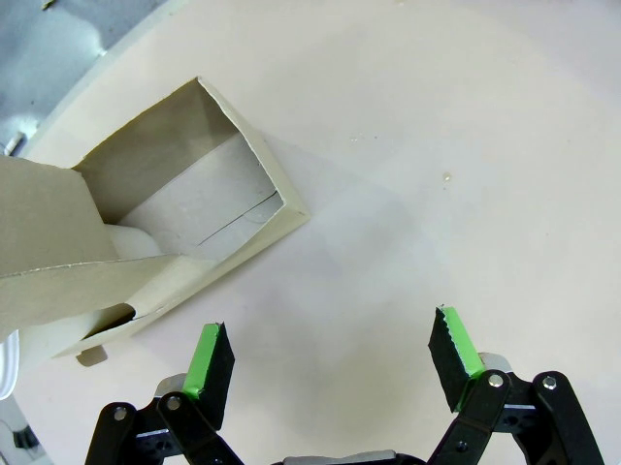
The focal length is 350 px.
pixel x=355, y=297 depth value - 23.7 centimeters
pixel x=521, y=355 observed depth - 21.6 centimeters
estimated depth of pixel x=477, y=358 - 9.8 centimeters
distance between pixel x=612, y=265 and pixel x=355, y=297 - 21.5 centimeters
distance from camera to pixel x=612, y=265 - 20.7 centimeters
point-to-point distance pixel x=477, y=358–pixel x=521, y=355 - 16.3 centimeters
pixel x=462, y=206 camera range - 22.9 centimeters
